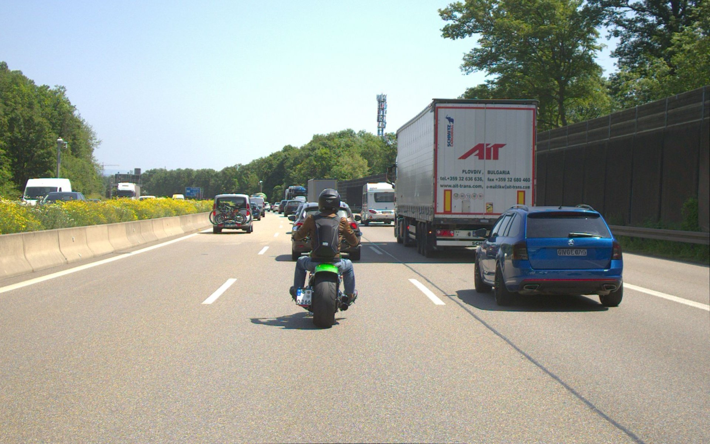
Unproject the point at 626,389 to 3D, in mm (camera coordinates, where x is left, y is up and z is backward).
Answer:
(-2258, -1404, -10421)

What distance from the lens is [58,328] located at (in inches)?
593

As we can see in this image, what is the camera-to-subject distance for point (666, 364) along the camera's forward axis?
12.1 metres

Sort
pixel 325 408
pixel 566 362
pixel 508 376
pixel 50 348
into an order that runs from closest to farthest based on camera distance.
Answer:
1. pixel 325 408
2. pixel 508 376
3. pixel 566 362
4. pixel 50 348

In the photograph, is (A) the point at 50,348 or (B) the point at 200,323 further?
(B) the point at 200,323

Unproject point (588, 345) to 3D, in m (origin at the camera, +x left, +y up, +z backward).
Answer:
(-2.54, -1.36, -13.63)

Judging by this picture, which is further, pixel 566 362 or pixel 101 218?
pixel 101 218

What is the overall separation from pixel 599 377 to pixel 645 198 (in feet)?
118

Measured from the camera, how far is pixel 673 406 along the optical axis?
9.55 m

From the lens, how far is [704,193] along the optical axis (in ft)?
129

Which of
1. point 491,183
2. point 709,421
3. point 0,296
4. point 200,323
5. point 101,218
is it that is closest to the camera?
point 709,421

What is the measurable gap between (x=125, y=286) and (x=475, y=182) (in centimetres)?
1148

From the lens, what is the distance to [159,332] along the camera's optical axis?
47.9ft

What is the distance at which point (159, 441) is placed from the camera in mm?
8066

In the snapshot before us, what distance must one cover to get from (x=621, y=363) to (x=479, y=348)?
5.58 ft

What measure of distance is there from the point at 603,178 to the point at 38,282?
34027 millimetres

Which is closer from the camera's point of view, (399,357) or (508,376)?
(508,376)

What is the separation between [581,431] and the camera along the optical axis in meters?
8.57

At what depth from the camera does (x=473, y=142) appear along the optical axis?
30.9 meters

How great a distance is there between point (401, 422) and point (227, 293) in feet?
39.3

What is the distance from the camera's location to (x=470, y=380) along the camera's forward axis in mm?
10762

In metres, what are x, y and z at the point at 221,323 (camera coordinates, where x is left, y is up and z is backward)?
(1.62, -1.30, -15.68)

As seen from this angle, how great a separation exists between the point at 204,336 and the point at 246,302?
468 centimetres
